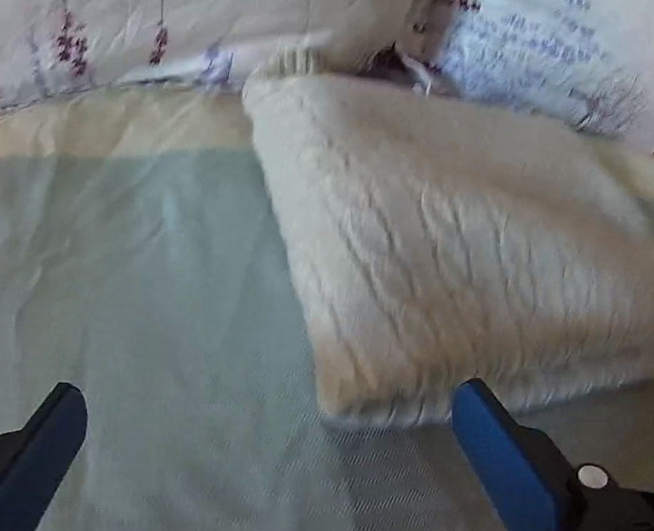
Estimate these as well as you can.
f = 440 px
**Question:** What distance separates pixel (297,34) from the camera?
**Answer:** approx. 28.6 cm

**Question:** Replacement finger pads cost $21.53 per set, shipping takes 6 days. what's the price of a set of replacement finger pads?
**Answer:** $21.53 per set

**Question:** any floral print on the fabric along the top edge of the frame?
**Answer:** Yes, there are flower patterns on the fabric up there.

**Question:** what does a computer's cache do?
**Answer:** It keeps frequently used data close at hand so it can be accessed faster.

**Question:** the bedspread at (57,298) further than 9 cm from cam
**Answer:** yep

**Question:** How far does pixel (523,497) lie from the point of view of this shot?
**Answer:** approx. 7.4 cm

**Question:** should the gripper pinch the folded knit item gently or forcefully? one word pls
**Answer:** Gently

**Question:** How far does pixel (599,84) lie from the point of view of this shot?
**Answer:** approx. 37.7 cm

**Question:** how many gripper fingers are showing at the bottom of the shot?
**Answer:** Two gripper fingers are showing.

